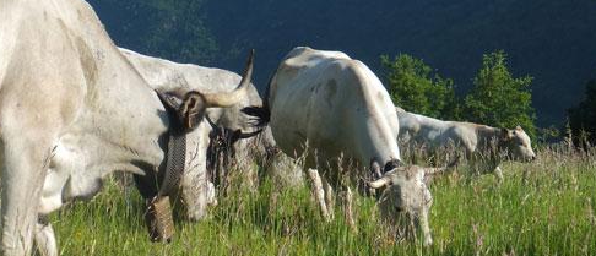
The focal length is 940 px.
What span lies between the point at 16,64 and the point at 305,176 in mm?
7289

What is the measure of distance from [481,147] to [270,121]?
461 inches

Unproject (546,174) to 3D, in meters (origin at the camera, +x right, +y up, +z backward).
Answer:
(3.13, -0.59, -11.72)

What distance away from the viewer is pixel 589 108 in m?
58.1

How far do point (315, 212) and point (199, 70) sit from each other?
22.1 feet

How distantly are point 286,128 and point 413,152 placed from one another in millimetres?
7012

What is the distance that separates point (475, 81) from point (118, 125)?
65829 millimetres

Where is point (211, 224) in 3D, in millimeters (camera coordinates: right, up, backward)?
(-673, -757, -7488)

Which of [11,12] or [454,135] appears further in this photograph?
[454,135]

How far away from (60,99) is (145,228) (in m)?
2.59

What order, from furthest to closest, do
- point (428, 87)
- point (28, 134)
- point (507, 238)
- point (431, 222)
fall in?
point (428, 87)
point (431, 222)
point (507, 238)
point (28, 134)

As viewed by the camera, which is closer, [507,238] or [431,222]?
[507,238]

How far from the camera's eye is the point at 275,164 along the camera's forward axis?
1510cm

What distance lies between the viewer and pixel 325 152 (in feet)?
36.5

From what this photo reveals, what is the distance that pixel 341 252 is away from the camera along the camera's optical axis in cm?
733

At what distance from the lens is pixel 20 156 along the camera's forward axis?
5037 mm

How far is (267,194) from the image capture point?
1135cm

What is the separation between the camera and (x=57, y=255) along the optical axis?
598 cm

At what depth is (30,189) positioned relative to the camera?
5100mm

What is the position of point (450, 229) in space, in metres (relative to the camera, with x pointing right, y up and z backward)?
(1.40, -0.94, -8.61)

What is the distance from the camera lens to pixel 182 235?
6444mm

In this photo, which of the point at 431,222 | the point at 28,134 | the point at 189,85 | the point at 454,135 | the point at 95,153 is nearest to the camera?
the point at 28,134

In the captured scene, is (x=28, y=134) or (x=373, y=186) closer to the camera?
(x=28, y=134)
